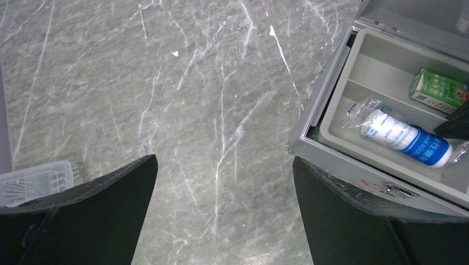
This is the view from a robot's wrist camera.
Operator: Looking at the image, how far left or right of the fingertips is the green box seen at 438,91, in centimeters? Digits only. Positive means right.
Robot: 23.7
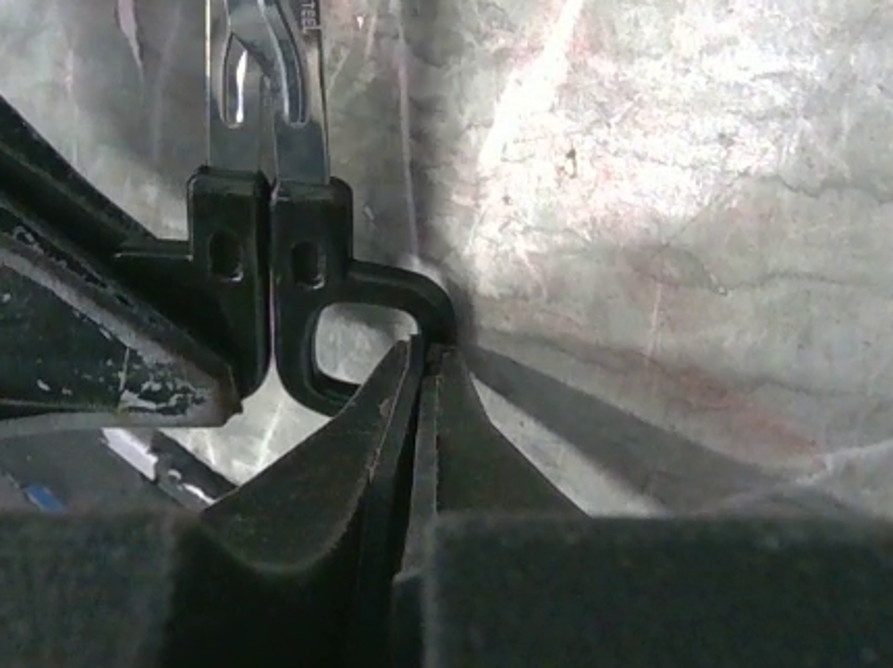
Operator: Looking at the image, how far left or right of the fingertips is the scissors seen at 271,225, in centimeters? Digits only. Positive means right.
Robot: -2.5
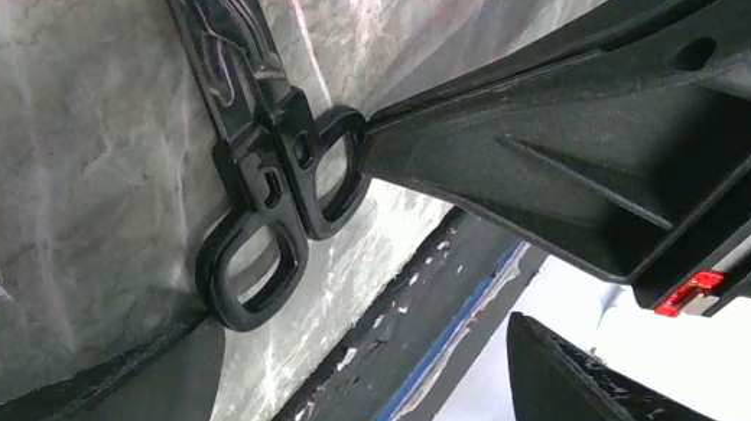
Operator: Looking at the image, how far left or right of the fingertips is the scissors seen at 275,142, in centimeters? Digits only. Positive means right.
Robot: -1.9
